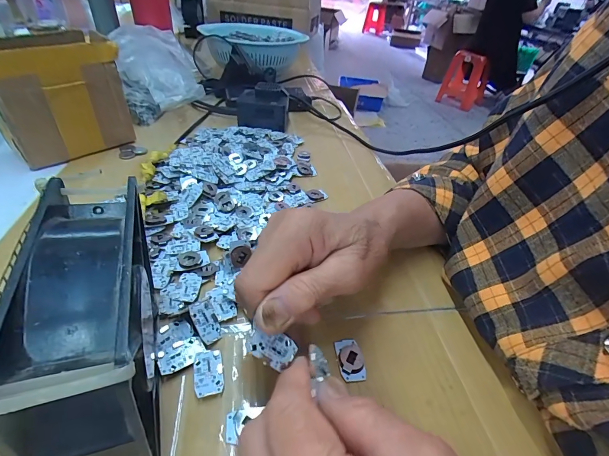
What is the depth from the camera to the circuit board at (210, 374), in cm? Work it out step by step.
Opposite edges: (205, 350), (209, 396)
Actual size across the line of sight: about 3.0 cm
Size in the image = sqrt((209 - 205)^2 + (396 - 350)^2) = 46 px
Focal length: about 320 px
Distance from the camera = focal length * actual size / size in the image = 320 * 3.0 / 46 = 20.9 cm
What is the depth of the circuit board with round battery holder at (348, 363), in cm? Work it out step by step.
Opposite edges: (345, 339), (356, 382)
Actual size across the line of sight: about 3.1 cm
Size in the image = sqrt((356 - 345)^2 + (382 - 339)^2) = 44 px
Distance from the camera = focal length * actual size / size in the image = 320 * 3.1 / 44 = 22.5 cm
